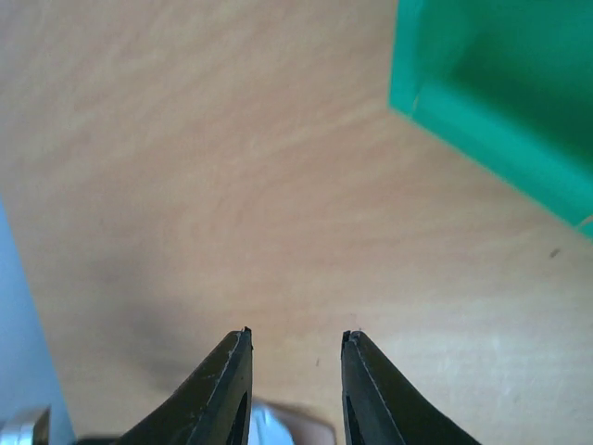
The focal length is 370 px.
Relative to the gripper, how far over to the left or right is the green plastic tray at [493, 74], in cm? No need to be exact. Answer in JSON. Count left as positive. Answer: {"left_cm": -10}
